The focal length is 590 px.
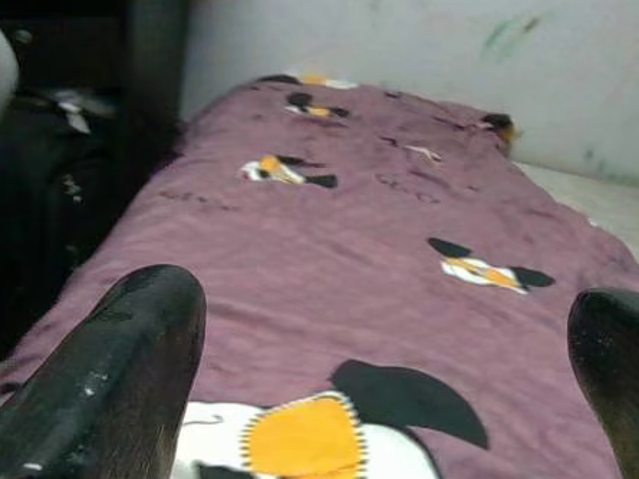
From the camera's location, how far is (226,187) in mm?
739

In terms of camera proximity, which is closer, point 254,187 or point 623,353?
point 623,353

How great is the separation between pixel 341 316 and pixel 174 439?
0.386 metres

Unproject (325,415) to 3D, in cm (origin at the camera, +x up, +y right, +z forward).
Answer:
(-10.5, 0.3, 34.5)

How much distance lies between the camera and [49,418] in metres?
0.060

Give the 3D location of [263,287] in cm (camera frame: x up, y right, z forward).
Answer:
(-4.1, -4.7, 49.7)

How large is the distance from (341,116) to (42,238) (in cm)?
58.9

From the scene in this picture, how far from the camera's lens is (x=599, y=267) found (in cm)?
70.0

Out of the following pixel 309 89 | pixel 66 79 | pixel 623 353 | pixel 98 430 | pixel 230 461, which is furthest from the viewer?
pixel 309 89

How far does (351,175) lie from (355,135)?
0.228 metres

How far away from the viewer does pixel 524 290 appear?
601 mm

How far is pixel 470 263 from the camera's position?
25.51 inches

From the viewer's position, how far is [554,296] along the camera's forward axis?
601 mm

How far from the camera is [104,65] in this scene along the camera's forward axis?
39.55 inches

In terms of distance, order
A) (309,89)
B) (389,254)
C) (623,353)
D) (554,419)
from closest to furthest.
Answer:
(623,353), (554,419), (389,254), (309,89)

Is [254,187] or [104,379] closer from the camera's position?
[104,379]

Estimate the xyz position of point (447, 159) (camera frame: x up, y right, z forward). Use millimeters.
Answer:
(147, 237, 1080)

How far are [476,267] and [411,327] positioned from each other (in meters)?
0.192

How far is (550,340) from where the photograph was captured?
1.585 ft

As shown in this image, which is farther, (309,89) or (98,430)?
(309,89)

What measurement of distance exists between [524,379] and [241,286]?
237 millimetres

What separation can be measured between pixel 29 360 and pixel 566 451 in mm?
346

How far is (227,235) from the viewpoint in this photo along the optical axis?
59.6 cm
